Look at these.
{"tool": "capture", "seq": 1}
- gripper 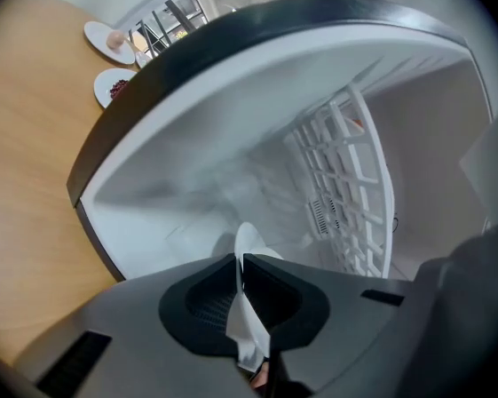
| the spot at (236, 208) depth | 252 mm. |
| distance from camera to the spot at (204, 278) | 65 mm. |
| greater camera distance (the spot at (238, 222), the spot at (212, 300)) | The spot at (238, 222). |
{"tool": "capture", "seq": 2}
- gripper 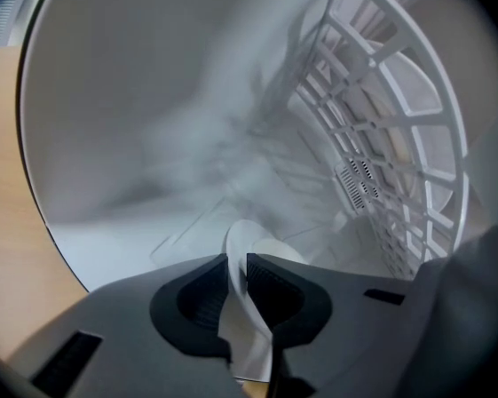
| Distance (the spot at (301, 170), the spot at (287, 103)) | 100 mm. |
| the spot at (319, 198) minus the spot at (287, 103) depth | 43 mm. |
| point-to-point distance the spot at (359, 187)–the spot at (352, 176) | 26 mm. |
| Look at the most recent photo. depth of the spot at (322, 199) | 207 mm. |
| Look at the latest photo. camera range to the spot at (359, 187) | 193 mm. |
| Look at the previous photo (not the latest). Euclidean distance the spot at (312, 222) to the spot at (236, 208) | 154 mm. |
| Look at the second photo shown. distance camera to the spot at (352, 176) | 189 mm. |
